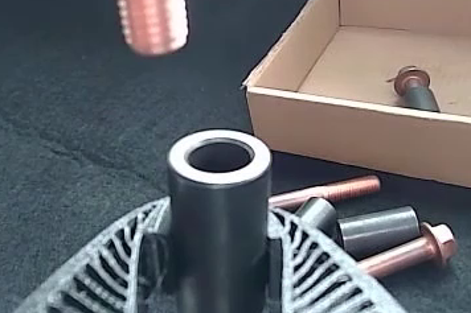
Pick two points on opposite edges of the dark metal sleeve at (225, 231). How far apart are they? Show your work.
Physical size ≈ 1.9 cm
Edges: (171, 231), (265, 231)
Size in the image = 265 − 171 = 94 px
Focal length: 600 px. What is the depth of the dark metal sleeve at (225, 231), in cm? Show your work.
Distance from the camera = focal length × physical size ÷ size in the image = 600 × 1.9 ÷ 94 = 12.1 cm
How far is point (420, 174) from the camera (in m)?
0.310
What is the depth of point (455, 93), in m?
0.365
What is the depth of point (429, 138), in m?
0.290
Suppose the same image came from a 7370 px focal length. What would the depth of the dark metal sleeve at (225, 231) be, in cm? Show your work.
Distance from the camera = focal length × physical size ÷ size in the image = 7370 × 1.9 ÷ 94 = 149.0 cm
